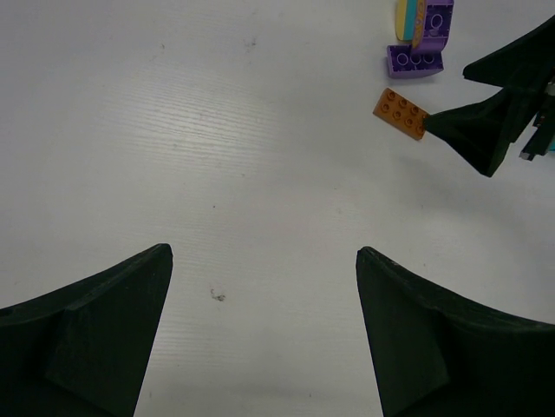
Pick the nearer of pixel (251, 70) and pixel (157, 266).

Pixel (157, 266)

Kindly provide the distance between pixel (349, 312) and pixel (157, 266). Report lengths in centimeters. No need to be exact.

28 centimetres

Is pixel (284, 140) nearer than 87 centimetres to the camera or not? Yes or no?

Yes

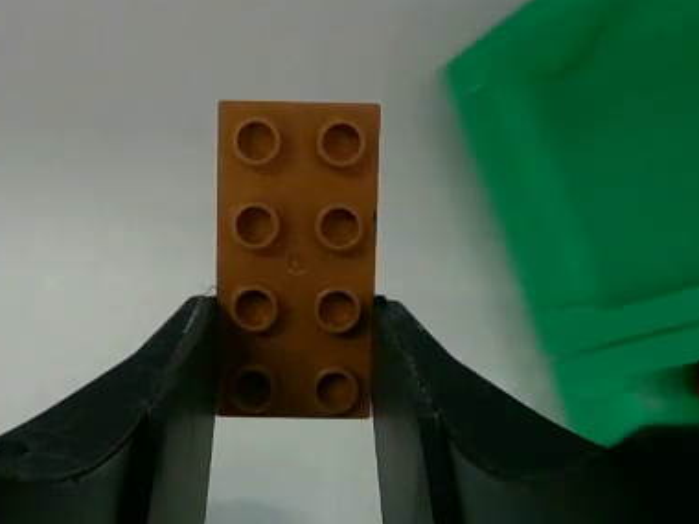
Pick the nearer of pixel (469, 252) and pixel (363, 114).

Pixel (363, 114)

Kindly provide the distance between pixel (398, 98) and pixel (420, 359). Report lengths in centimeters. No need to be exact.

22 centimetres

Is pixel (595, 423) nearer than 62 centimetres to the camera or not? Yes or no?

Yes

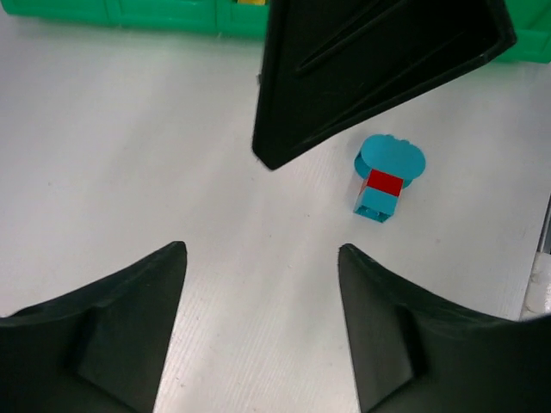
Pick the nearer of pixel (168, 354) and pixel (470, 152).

Pixel (168, 354)

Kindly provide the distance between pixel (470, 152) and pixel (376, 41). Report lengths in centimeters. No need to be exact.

32 centimetres

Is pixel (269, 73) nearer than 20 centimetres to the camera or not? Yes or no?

Yes

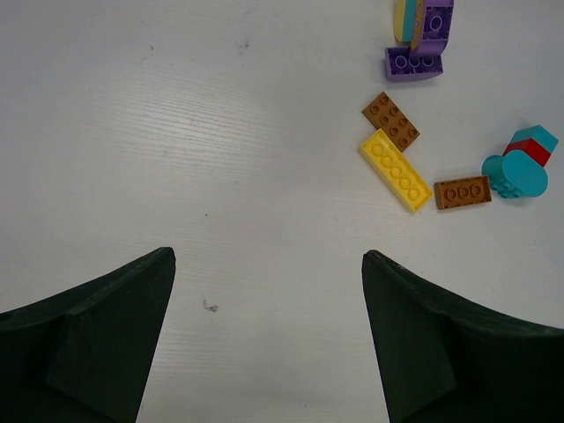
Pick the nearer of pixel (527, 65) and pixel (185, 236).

Pixel (185, 236)

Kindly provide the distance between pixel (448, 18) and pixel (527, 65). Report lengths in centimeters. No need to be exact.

16 centimetres

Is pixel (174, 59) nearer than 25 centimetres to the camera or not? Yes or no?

No

